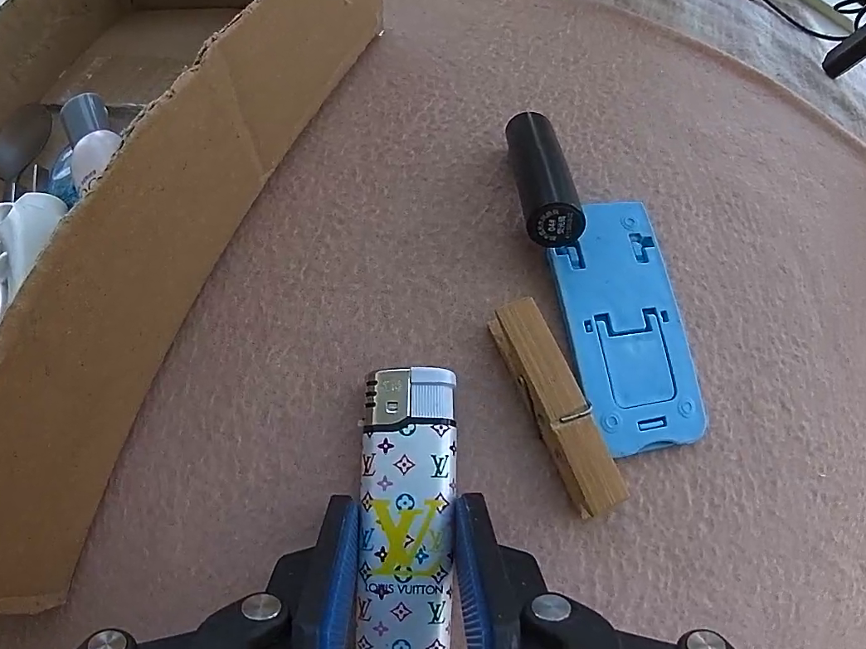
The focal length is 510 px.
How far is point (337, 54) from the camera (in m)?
0.15
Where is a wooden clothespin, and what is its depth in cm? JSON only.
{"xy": [566, 424], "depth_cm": 12.2}
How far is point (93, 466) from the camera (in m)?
0.12
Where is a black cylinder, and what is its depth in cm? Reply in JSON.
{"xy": [552, 207], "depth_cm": 12.3}
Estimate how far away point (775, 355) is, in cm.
13.6
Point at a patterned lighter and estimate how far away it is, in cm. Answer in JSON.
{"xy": [409, 447], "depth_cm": 11.9}
